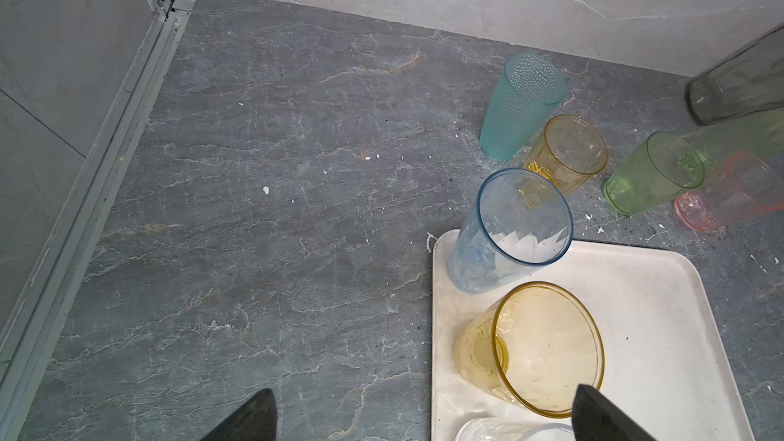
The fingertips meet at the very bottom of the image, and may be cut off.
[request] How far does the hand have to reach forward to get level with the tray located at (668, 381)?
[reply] In the pointing direction, the distance still to close between the jaws and the tray is 18.5 cm.
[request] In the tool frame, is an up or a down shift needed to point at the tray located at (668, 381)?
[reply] For pointing at the tray located at (668, 381), the required vertical shift in the gripper's own frame is down.
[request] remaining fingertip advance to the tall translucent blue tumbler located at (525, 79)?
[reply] Counting only the direction the gripper points, the tall translucent blue tumbler located at (525, 79) is ahead of the jaw tips by 35.1 cm.
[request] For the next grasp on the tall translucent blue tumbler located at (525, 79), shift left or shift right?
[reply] Measured against the claw, the tall translucent blue tumbler located at (525, 79) lies right.
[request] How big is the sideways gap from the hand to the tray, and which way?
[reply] Relative to the jaws, the side-to-side position of the tray is 29.7 cm to the right.
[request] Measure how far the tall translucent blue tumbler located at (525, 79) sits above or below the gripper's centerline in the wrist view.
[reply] In the gripper frame, the vertical correction needed to align with the tall translucent blue tumbler located at (525, 79) is 8.6 cm up.
